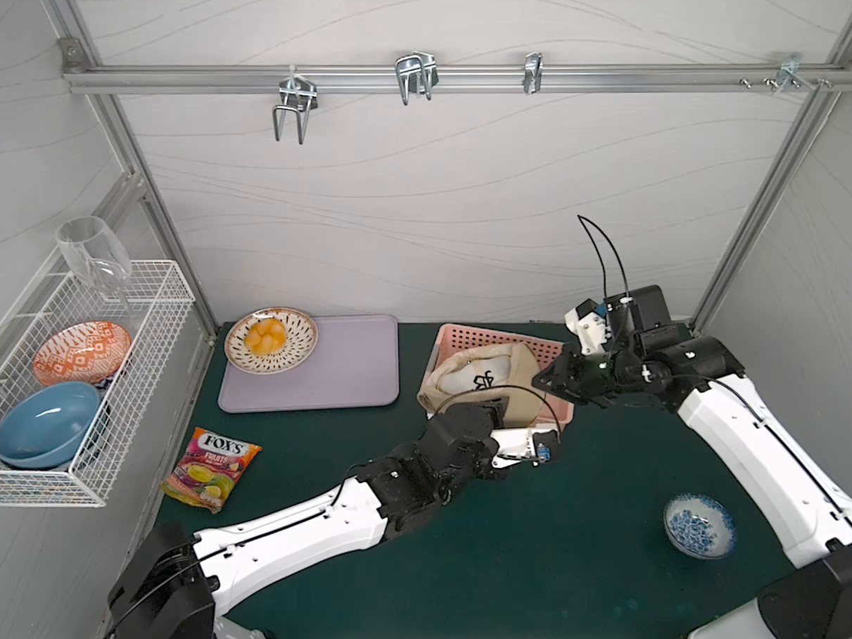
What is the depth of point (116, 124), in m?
0.865
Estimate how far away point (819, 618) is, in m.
0.433
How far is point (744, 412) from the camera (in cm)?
50.5
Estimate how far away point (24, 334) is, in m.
0.668
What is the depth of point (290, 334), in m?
1.206
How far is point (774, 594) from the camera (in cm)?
47.4
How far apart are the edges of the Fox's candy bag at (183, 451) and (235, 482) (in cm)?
12.8
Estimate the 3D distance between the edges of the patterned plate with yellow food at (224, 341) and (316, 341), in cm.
20.3
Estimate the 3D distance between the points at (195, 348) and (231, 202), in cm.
38.6
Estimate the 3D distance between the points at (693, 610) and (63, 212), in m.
1.157
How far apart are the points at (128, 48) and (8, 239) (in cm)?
36.6
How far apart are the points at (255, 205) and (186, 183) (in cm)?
13.1
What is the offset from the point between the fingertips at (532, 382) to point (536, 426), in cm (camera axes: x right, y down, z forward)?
-1.9, 5.4, -12.2
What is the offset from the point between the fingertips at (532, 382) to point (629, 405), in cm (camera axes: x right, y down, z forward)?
10.3, 2.8, -11.4
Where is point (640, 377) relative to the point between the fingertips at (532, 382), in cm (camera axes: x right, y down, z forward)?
8.1, -1.0, -20.9
